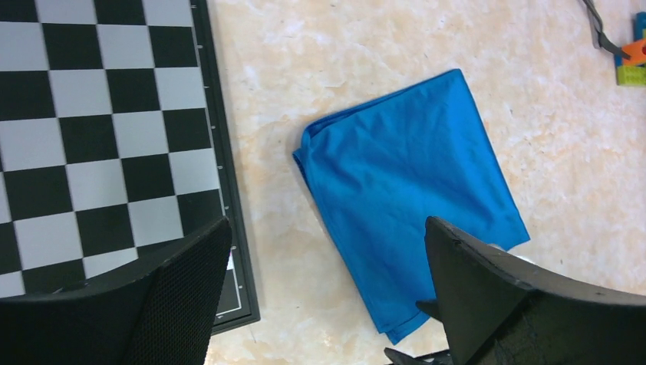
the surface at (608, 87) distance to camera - 0.55 m.
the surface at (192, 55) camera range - 0.29 m.
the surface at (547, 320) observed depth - 0.06 m.
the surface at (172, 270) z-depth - 0.09 m.
